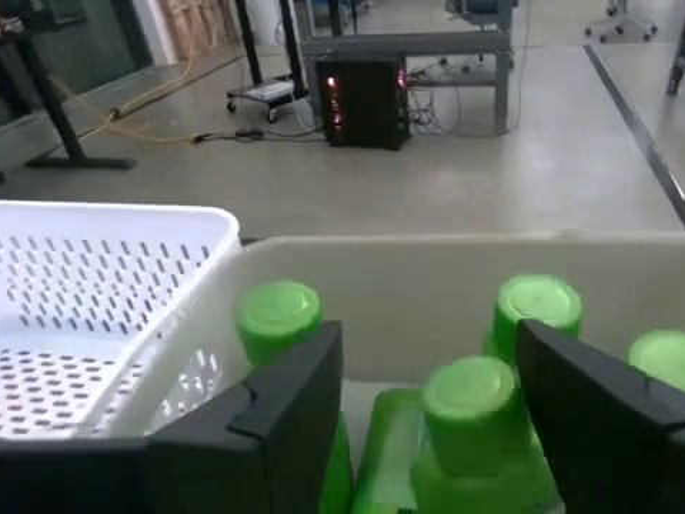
[request] What distance is the spot at pixel (67, 194) from the camera at? I need it in millimetres.
[reply] 2594
[request] What depth would a depth sensor at the camera report for the spot at pixel (132, 249)? I need it in millimetres.
[reply] 233
[request] Need the closer of the spot at pixel (408, 303) and the spot at pixel (297, 399) to the camera.
[reply] spot at pixel (297, 399)
[request] camera-to-spot at pixel (130, 127) minus camera-to-spot at pixel (314, 37)? I need it in millimetres.
[reply] 700
[request] Tell me the distance from the viewpoint to the spot at pixel (417, 296). I need it in millimetres.
[reply] 196
